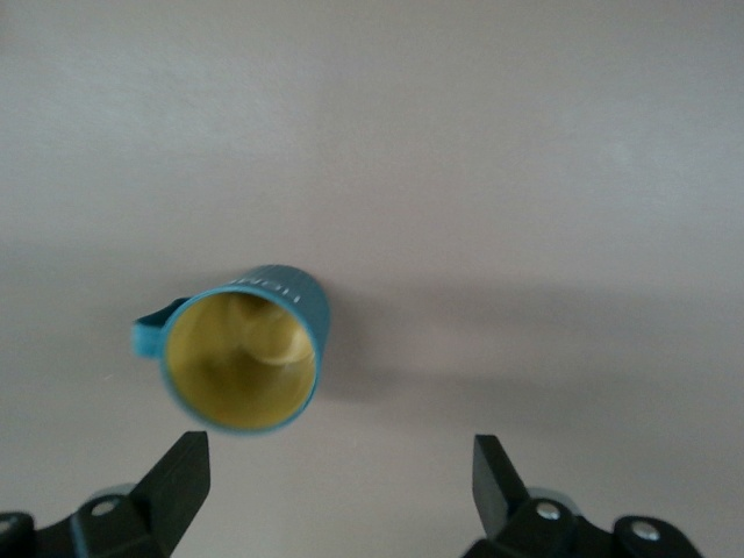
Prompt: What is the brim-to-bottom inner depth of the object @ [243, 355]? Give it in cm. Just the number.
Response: 8.2

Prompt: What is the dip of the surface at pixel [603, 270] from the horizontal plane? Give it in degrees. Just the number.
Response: 0

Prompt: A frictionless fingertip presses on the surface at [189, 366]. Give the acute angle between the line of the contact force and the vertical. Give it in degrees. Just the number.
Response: 82

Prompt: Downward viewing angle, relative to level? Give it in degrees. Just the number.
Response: 79

